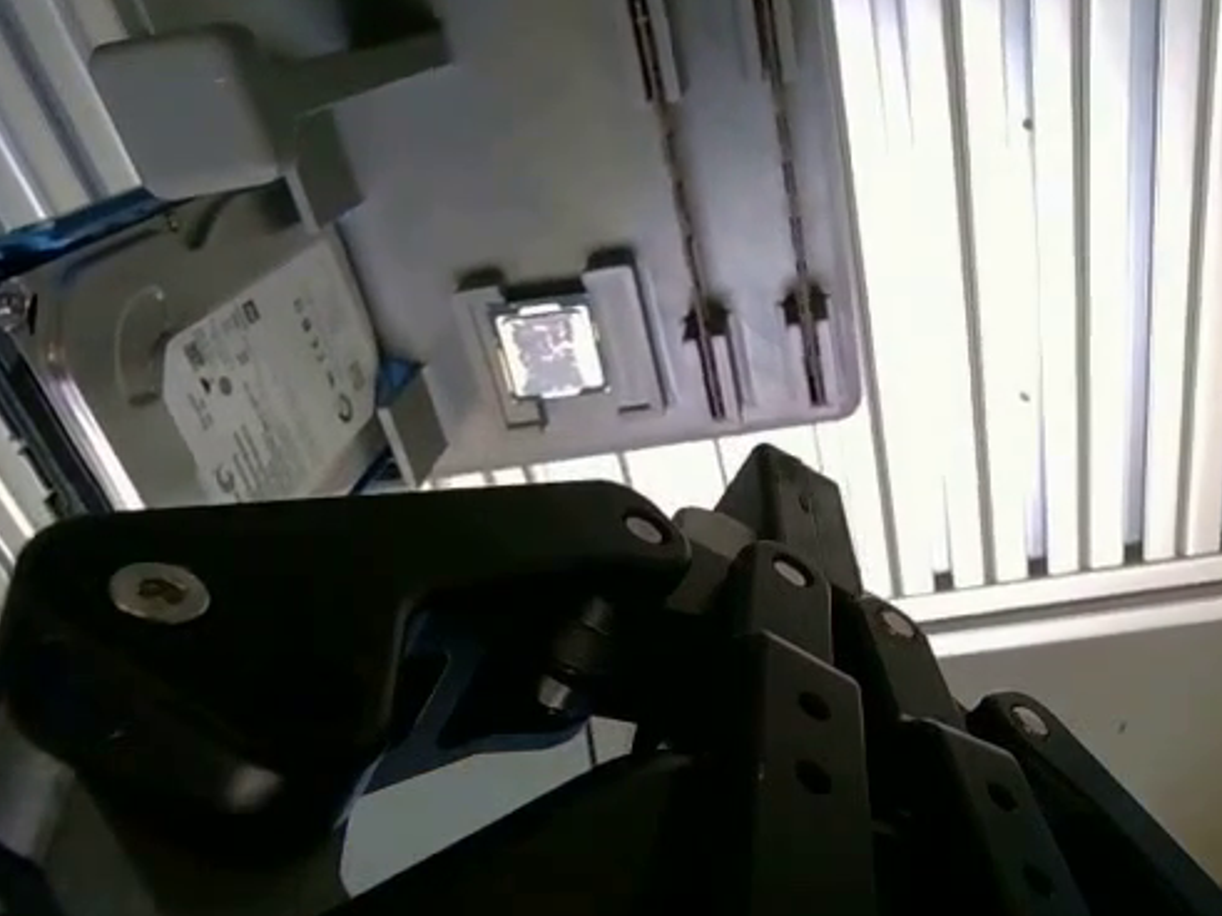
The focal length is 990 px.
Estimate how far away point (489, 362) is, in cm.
35.3
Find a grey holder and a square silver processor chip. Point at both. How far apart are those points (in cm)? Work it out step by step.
Grey holder: at (212, 113), depth ≈ 19.1 cm
Square silver processor chip: at (548, 349), depth ≈ 34.8 cm
Difference across the image ≈ 3.8 cm
Depth difference = 34.8 - 19.1 = 15.7 cm
Straight-line distance = √(difference across the image² + depth difference²) = √(3.8² + 15.7²) = 16.2 cm
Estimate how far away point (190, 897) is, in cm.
6.6
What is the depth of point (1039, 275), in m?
0.351
